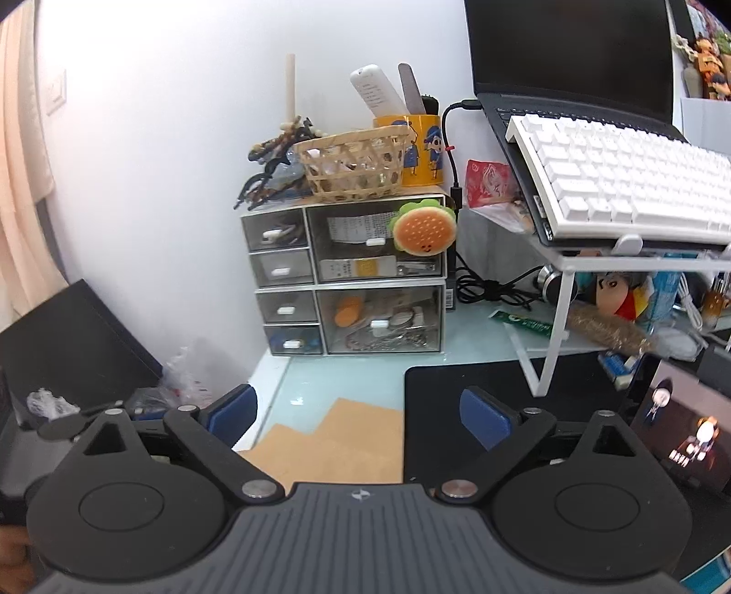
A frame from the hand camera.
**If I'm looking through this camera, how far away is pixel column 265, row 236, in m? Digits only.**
0.347

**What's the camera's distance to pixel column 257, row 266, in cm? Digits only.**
36.9

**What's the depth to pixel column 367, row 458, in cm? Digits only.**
26.9

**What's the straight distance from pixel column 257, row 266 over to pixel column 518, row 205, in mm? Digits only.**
304

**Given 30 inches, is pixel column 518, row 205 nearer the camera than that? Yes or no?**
yes

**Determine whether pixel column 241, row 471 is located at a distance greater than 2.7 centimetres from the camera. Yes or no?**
yes

